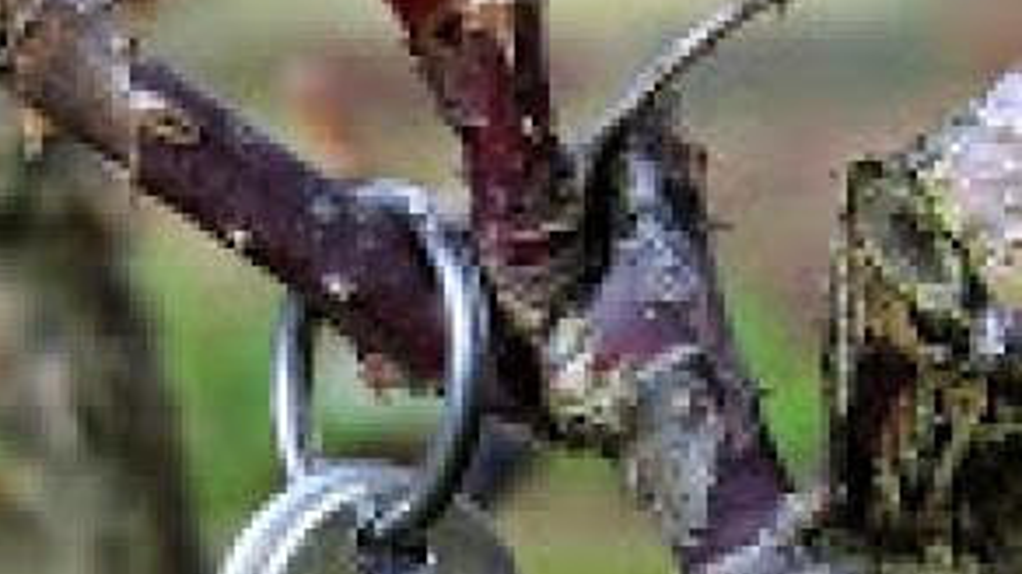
[request] distance camera the metal loop
1: 15.7 in
2: 33.8 in
[reply] 1
[request] Looking at this photo, what's the depth of the spot at 505,239?
1: 15.6 in
2: 10.3 in
3: 6.8 in
4: 4.4 in
[reply] 1
[request] Where along the depth axis is the spot at 743,488, counting from the camera?
1: 15.6 in
2: 3.4 in
3: 5.7 in
4: 9.4 in
[reply] 1
[request] Can you tell if the spot at 71,211 is more than 10 in away from the camera?
1: Yes
2: No
[reply] 1
[request] What's the z-distance of the spot at 642,243 from the camera?
1: 24.9 in
2: 15.6 in
[reply] 2
